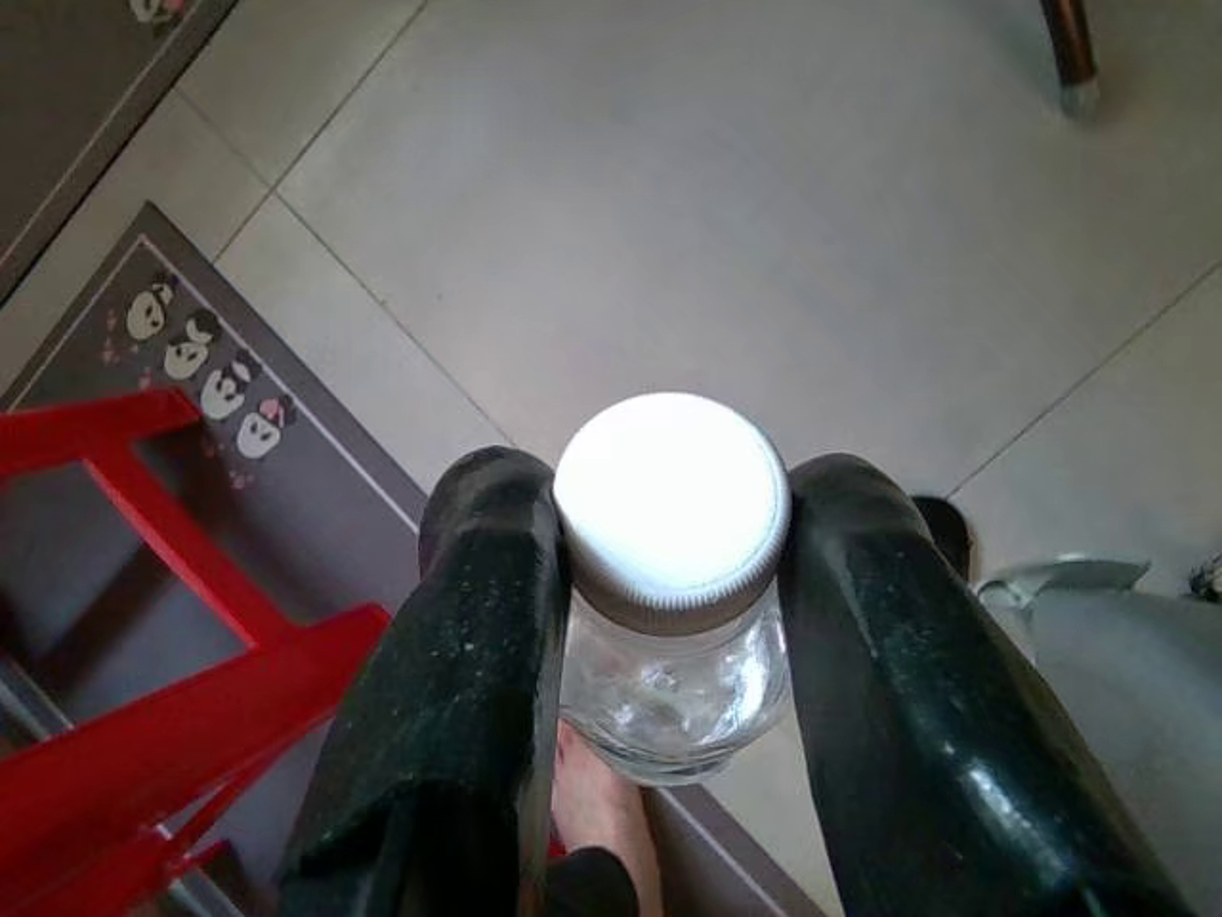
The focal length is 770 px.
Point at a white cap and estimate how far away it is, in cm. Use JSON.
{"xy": [673, 486], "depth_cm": 8.7}
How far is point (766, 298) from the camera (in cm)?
61.1
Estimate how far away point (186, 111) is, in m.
0.691
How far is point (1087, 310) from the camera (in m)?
0.571
